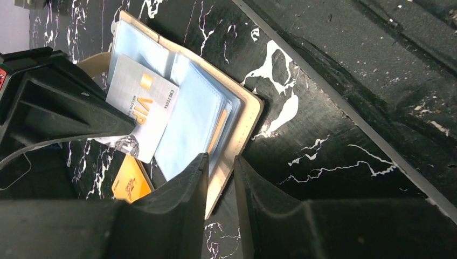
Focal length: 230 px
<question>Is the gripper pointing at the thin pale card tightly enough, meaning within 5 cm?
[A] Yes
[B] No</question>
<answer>[B]</answer>
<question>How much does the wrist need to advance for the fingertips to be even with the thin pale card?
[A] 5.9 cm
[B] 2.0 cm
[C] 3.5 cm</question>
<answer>[A]</answer>
